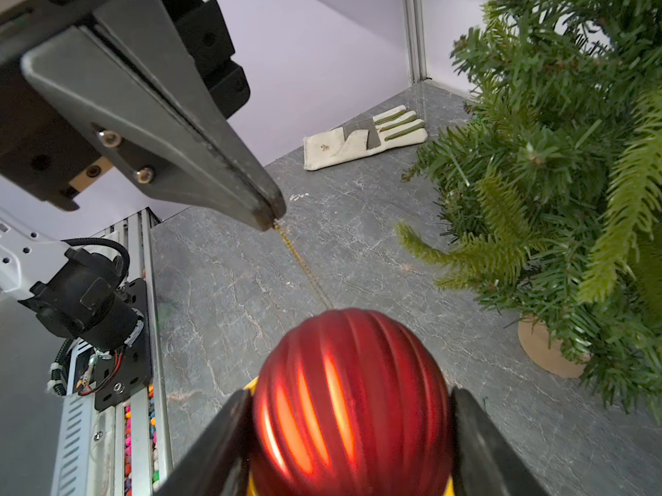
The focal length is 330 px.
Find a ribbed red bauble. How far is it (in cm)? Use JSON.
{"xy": [351, 459], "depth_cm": 6.8}
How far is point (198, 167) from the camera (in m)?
0.10
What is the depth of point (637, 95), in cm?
15.9
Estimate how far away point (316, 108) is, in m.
0.78
